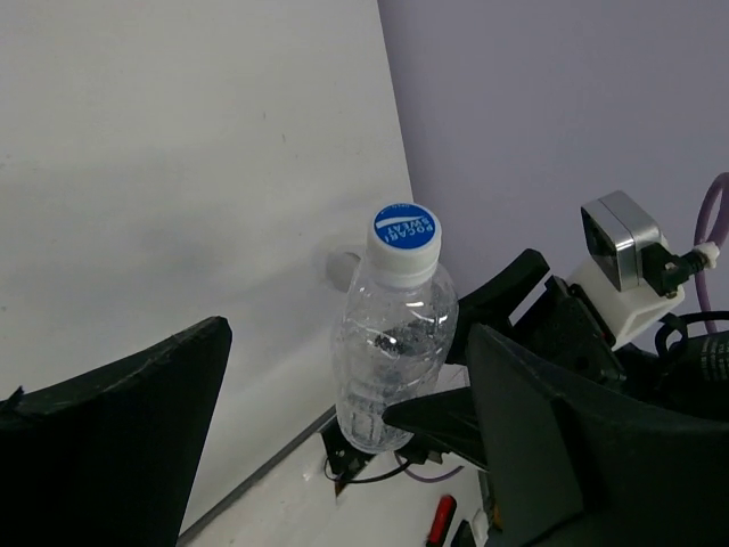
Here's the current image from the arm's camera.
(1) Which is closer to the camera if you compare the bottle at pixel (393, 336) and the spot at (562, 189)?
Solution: bottle at pixel (393, 336)
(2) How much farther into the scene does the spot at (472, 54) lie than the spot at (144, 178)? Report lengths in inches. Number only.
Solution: 11
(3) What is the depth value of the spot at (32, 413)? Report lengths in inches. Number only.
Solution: 3
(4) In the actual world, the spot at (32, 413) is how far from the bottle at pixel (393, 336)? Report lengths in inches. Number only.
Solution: 7
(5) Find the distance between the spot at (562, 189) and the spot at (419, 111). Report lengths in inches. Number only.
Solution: 11
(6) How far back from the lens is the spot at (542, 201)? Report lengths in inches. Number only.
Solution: 28
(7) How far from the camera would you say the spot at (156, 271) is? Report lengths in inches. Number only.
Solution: 17
